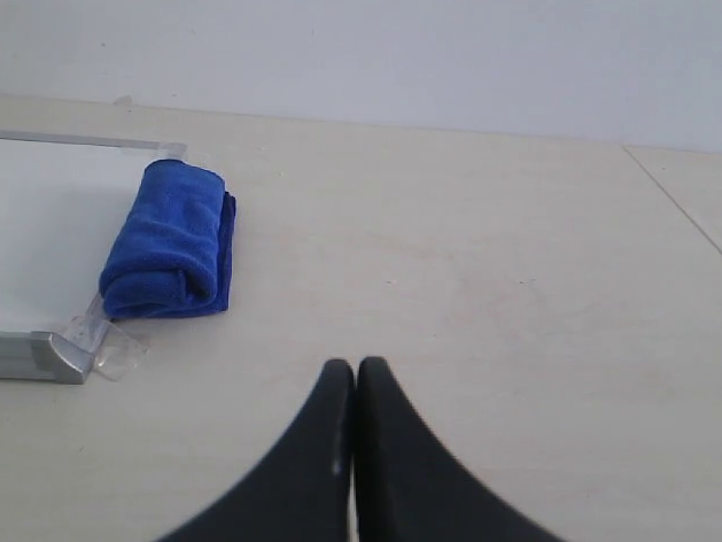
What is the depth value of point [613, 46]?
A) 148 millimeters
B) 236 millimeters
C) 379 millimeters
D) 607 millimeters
D)
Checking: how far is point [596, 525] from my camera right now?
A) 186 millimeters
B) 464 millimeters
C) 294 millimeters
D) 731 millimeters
C)
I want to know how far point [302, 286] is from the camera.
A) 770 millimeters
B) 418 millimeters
B)
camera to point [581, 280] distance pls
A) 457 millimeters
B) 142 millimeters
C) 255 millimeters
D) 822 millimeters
A)
